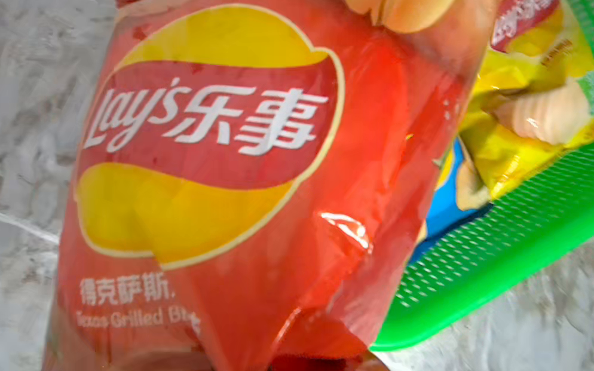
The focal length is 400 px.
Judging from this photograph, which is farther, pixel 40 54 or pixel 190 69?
pixel 40 54

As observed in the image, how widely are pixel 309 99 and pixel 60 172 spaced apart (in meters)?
0.304

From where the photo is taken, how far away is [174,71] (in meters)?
0.105

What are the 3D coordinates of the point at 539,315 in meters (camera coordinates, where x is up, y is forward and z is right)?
(-0.108, 0.413, 0.217)

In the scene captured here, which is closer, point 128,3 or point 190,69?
point 190,69

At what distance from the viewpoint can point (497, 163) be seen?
32.9cm

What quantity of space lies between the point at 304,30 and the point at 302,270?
0.058 m

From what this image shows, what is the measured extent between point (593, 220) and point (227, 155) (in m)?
0.322

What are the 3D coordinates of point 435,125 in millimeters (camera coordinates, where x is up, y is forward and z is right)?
(14, 102, 33)

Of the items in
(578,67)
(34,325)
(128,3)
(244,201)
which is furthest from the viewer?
(578,67)

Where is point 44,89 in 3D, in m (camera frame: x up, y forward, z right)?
(0.078, 0.321, -0.223)

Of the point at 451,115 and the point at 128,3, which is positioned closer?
the point at 451,115

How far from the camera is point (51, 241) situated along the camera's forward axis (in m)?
0.316

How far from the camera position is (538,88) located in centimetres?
33.7

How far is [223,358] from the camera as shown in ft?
0.272

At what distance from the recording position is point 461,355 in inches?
15.43

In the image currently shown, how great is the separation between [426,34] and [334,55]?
2.4 cm

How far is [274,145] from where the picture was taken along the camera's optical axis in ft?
0.312

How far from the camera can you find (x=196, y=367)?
89 mm

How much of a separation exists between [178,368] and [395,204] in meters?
0.060

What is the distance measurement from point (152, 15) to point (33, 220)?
0.902 ft

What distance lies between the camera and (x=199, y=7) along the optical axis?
0.371ft

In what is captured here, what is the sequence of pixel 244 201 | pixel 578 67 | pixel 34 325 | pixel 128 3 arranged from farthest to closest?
pixel 578 67 → pixel 34 325 → pixel 128 3 → pixel 244 201
